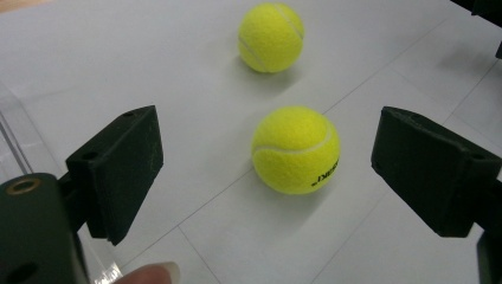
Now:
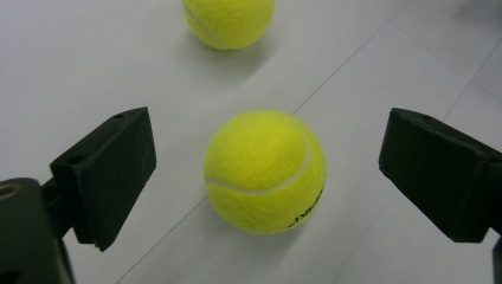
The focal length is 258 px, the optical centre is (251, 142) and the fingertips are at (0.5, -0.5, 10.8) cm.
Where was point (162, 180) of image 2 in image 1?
[213, 158]
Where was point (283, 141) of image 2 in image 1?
[312, 120]
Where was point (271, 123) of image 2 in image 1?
[304, 111]
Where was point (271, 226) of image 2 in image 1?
[302, 180]
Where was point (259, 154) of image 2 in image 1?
[297, 127]
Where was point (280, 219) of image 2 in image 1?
[308, 174]
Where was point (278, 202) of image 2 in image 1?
[309, 160]
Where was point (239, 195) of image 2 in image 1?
[282, 154]
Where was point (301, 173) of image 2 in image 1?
[324, 142]
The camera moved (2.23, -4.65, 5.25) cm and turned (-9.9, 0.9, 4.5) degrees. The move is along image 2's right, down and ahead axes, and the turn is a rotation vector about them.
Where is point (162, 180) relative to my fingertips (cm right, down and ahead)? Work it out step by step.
Same point in image 1: (213, 158)
Lens distortion: small
With the camera's turn undone = (213, 158) rotated by (9.9, -0.9, -4.5) degrees = (208, 116)
Parallax in y = 116 - 180 = -64 px
Pixels from centre = 116 - 142 = -26 px
Depth = (focal length * move down - pixels from centre * move ahead) / parallax = (258 * (-4.65) - (-26) * 5.25) / (-64) = (-1199.7 - (-136.5)) / (-64) = -1063.2 / (-64) = 16.6 cm
Right of the camera = (x - centre x) * depth / focal length = (162 - 251) * 16.6 / 258 = -5.7 cm
Down from the camera = (y - centre y) * depth / focal length = (180 - 142) * 16.6 / 258 = 2.4 cm
Offset = (right, down, depth) - fingertips = (-5.7, 2.4, 16.6) - (0.5, -0.5, 10.8) = (-6.2, 2.9, 5.8) cm
Between the fingers? no
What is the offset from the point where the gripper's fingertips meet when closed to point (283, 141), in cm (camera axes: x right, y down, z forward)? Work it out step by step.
Same point in image 1: (312, 120)
Lens distortion: small
With the camera's turn undone = (312, 120) rotated by (9.9, -0.9, -4.5) degrees = (306, 69)
Parallax in y = 69 - 141 = -72 px
Pixels from centre = 69 - 142 = -73 px
Depth = (focal length * move down - pixels from centre * move ahead) / parallax = (258 * (-4.65) - (-73) * 5.25) / (-72) = (-1199.7 - (-383.25)) / (-72) = -816.45 / (-72) = 11.3 cm
Right of the camera = (x - centre x) * depth / focal length = (283 - 251) * 11.3 / 258 = 1.4 cm
Down from the camera = (y - centre y) * depth / focal length = (141 - 142) * 11.3 / 258 = 0.0 cm
Offset = (right, down, depth) - fingertips = (1.4, 0.0, 11.3) - (0.5, -0.5, 10.8) = (0.9, 0.5, 0.5) cm
Between the fingers? yes
